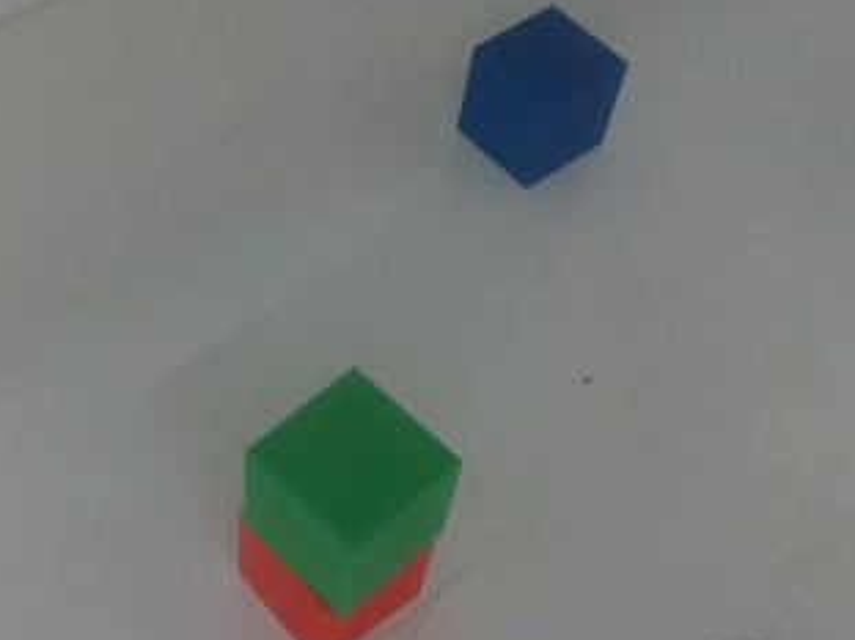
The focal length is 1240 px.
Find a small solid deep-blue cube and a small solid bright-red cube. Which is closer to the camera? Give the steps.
Small solid deep-blue cube: pixel (545, 72), depth ~ 57.8 cm
Small solid bright-red cube: pixel (325, 633), depth ~ 44.3 cm
Depths: 44.3 < 57.8
Closer: small solid bright-red cube
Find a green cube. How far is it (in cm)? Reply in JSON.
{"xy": [350, 471], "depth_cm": 38.6}
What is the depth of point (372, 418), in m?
0.394
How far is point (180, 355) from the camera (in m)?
0.556
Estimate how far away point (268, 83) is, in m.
0.650
